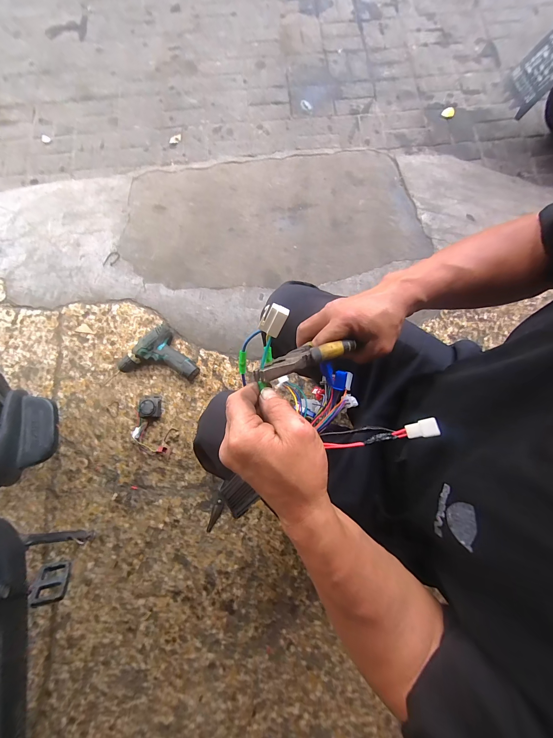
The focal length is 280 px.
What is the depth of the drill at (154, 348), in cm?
84.1
